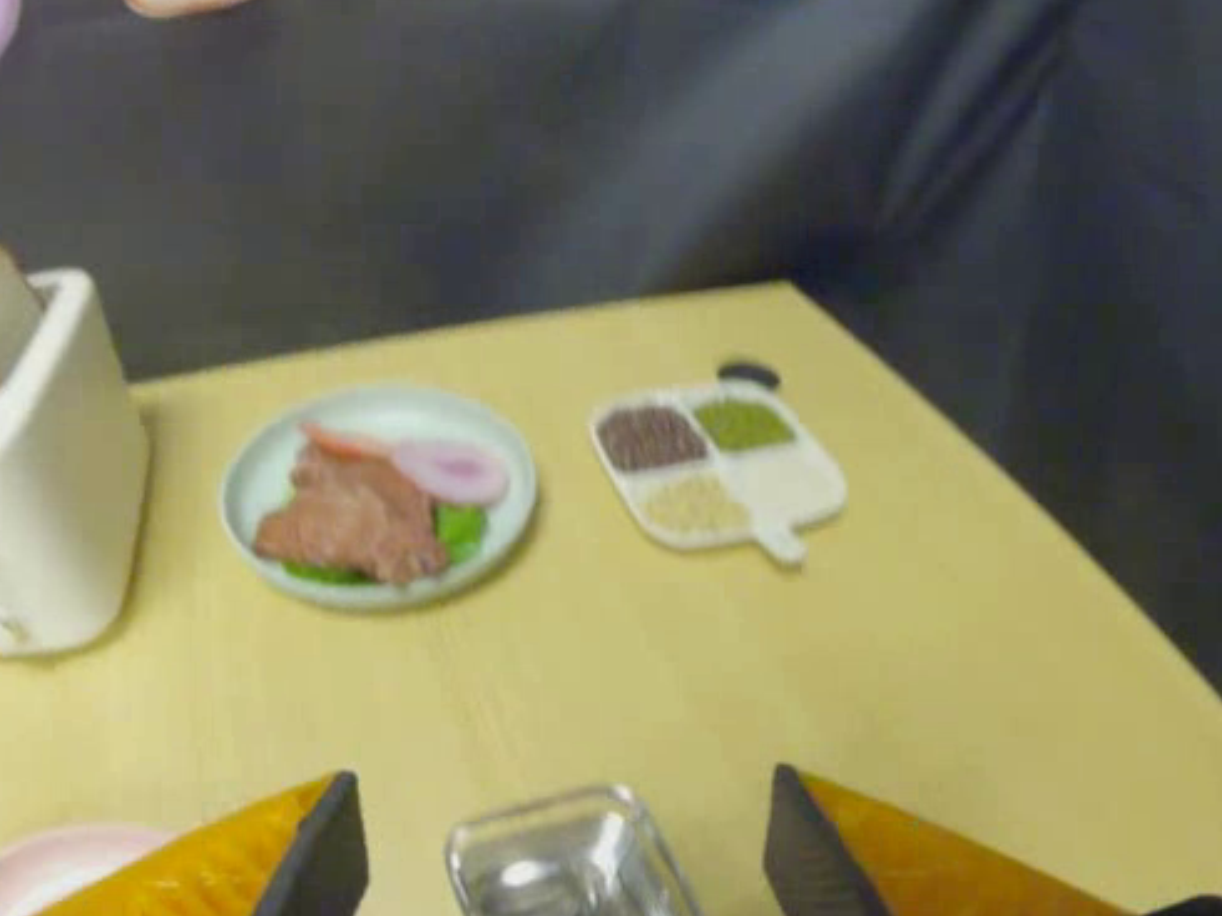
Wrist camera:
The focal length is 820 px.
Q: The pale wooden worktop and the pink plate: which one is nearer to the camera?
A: the pink plate
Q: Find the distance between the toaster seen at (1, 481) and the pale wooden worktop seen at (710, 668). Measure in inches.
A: around 15.5 inches
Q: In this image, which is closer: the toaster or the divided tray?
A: the toaster
